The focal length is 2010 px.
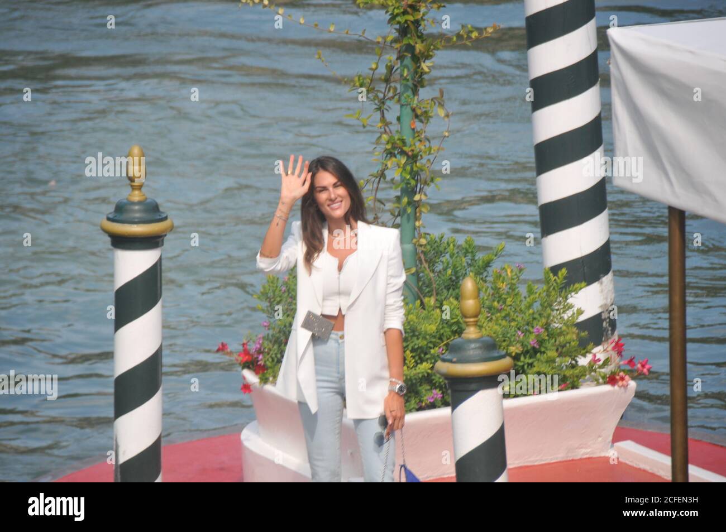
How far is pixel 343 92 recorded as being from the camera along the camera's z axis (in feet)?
113

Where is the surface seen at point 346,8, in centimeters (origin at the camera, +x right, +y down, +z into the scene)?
(-32, -502, 3925)

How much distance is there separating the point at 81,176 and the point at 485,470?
2217 cm

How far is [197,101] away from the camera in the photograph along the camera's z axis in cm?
3278

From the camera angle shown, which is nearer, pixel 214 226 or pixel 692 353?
pixel 692 353

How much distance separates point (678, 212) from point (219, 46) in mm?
30694

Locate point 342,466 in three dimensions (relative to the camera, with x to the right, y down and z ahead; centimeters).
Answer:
(-10, 94, 938)

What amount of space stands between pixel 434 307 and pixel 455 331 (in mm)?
366

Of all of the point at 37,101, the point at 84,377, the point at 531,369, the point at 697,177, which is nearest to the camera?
the point at 697,177

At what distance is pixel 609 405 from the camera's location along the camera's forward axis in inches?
406

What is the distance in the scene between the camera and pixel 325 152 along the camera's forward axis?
95.8 ft

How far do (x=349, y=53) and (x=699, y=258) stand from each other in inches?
595

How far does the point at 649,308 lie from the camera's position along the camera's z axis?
18.8m

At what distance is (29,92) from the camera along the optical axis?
3228 centimetres

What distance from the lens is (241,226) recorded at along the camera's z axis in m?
25.0

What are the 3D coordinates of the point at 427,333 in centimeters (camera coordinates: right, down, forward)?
(32, 33, 989)

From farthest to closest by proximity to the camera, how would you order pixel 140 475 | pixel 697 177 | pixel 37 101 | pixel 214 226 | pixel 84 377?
pixel 37 101
pixel 214 226
pixel 84 377
pixel 140 475
pixel 697 177

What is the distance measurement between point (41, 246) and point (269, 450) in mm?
14077

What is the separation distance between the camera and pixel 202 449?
11.7 metres

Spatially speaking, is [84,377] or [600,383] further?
[84,377]

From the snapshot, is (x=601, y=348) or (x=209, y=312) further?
(x=209, y=312)

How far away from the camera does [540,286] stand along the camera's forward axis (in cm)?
1980

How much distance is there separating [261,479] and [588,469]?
164 centimetres
